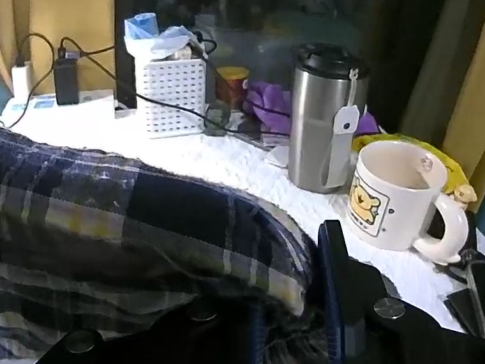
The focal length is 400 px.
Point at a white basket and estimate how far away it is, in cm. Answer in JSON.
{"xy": [170, 81], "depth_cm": 51.6}
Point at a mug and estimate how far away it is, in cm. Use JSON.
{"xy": [387, 191], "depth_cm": 37.6}
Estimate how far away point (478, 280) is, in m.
0.341
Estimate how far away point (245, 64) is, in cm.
68.0
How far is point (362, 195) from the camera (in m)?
0.402
